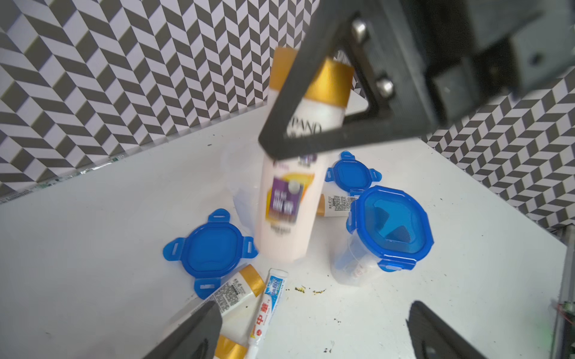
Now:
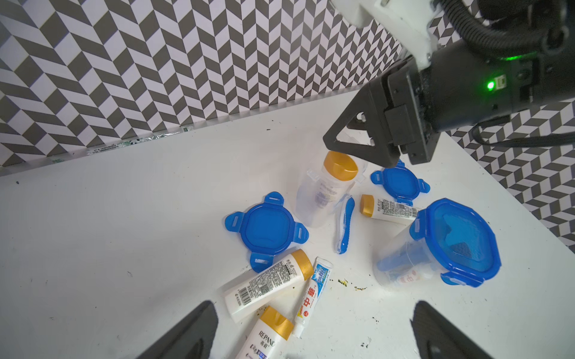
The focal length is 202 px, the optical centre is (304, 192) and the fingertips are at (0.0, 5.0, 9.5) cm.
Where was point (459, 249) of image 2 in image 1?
[398, 233]
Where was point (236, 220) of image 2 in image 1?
[176, 247]
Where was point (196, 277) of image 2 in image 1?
[134, 320]
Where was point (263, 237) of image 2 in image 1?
[208, 260]
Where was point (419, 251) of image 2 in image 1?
[357, 243]
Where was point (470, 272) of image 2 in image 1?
[401, 257]
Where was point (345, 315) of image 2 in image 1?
[304, 324]
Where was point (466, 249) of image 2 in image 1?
[405, 232]
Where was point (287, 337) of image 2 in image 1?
out of view
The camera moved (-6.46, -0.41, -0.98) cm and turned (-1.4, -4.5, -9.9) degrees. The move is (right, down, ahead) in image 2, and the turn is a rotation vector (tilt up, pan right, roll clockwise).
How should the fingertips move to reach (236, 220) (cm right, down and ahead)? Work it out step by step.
Match in image 1: (176, 247)
Lens distortion: small
With the camera's turn undone = (176, 247) rotated by (1.4, 4.5, 9.9) degrees = (191, 219)
Parallax in x = 191 - 236 = -45 px
Pixels from centre = 191 - 304 = -113 px
Depth = (focal length * move right - pixels from centre * move ahead) / parallax = (202 * (-6.46) - (-113) * (-0.98)) / (-45) = (-1304.92 - 110.74) / (-45) = -1415.66 / (-45) = 31.5 cm
Right of the camera ~ -10.8 cm
Down from the camera ~ 4.2 cm
Offset = (right, down, depth) - fingertips = (-10.8, 4.2, 31.5) - (0.0, 5.0, 9.5) = (-10.8, -0.8, 22.0) cm
Would the fingertips close on that exact spot? no
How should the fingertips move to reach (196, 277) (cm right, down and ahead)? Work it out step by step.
Match in image 1: (134, 320)
Lens distortion: small
With the camera's turn undone = (134, 320) rotated by (1.4, 4.5, 9.9) degrees = (144, 278)
Parallax in x = 144 - 196 = -52 px
Pixels from centre = 144 - 304 = -160 px
Depth = (focal length * move right - pixels from centre * move ahead) / parallax = (202 * (-6.46) - (-160) * (-0.98)) / (-52) = (-1304.92 - 156.8) / (-52) = -1461.72 / (-52) = 28.1 cm
Right of the camera ~ -15.2 cm
Down from the camera ~ 11.2 cm
Offset = (right, down, depth) - fingertips = (-15.2, 11.2, 28.1) - (0.0, 5.0, 9.5) = (-15.2, 6.2, 18.6) cm
Would the fingertips close on that exact spot? no
